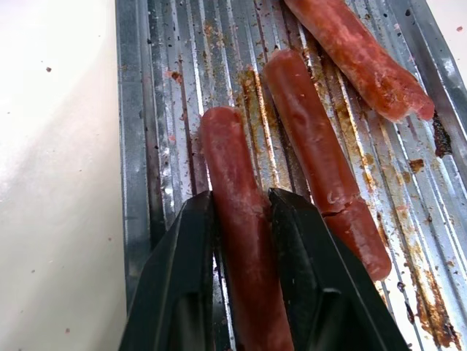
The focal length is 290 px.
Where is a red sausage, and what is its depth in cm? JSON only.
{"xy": [346, 213], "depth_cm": 9.6}
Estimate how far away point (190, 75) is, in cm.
11.7
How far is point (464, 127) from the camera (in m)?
0.121
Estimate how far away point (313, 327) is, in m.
0.061
